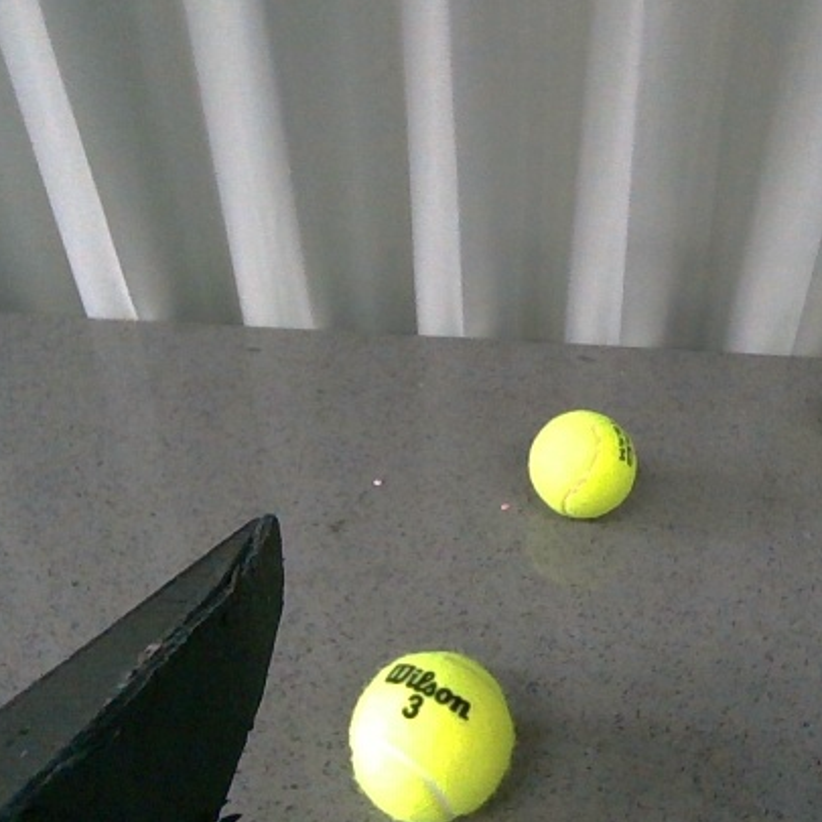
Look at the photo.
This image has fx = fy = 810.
Compute the distance along the gripper's forward axis from the finger tips to the Wilson ball near 429,737.
Answer:
The Wilson ball near 429,737 is 5.0 inches ahead.
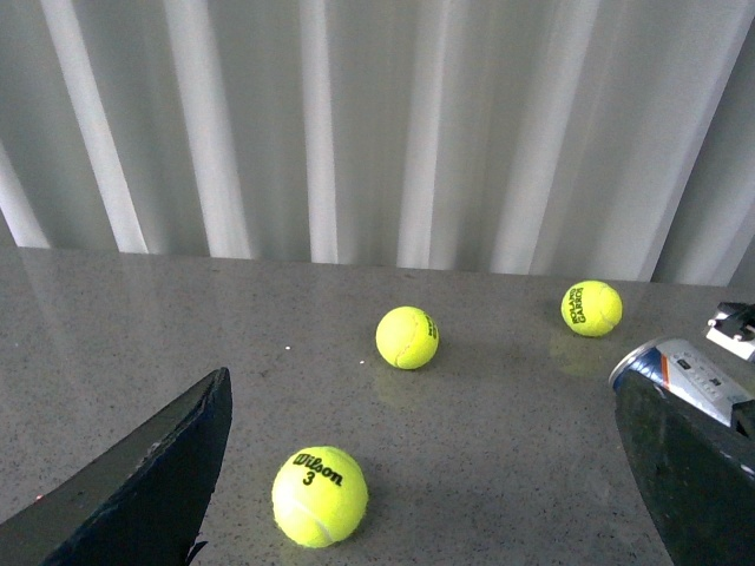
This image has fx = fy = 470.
Compute the distance along the gripper's forward axis from the finger tips to the tennis can near 678,363.
Answer:
The tennis can near 678,363 is 8.9 inches ahead.
